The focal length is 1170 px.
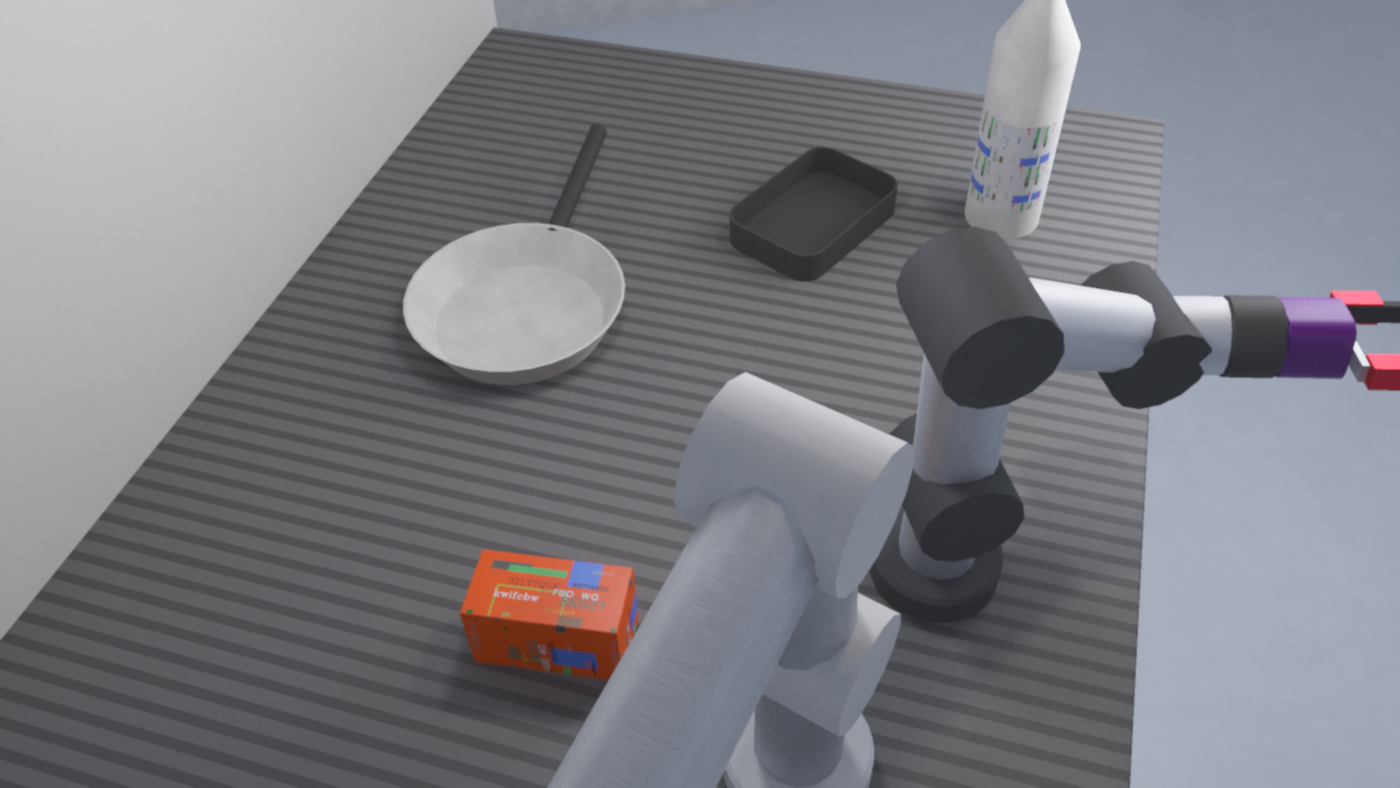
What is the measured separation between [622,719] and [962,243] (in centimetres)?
44.4

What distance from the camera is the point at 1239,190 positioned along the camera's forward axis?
260.0 centimetres

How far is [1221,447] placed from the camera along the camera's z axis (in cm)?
209.4

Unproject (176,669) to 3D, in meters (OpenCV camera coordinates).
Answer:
(-0.454, 0.239, 1.012)

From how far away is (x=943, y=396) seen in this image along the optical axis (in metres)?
0.857

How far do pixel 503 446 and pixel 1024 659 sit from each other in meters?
0.538

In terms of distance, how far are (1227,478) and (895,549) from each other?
1.256 m

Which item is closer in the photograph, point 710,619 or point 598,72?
point 710,619

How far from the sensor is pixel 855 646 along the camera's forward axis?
0.748 metres

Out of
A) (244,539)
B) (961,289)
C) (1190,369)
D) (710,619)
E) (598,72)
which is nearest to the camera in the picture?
(710,619)

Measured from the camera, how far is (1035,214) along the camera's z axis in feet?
4.492

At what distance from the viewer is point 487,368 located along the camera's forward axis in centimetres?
124.9

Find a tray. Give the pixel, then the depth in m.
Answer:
[812,213], 1.418 m

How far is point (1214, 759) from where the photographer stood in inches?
66.66

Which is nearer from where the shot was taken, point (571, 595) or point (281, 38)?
point (571, 595)

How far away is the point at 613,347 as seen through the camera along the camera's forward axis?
4.172ft

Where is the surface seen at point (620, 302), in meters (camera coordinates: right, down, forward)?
(-0.085, -0.098, 1.254)

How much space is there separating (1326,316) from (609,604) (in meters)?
0.644
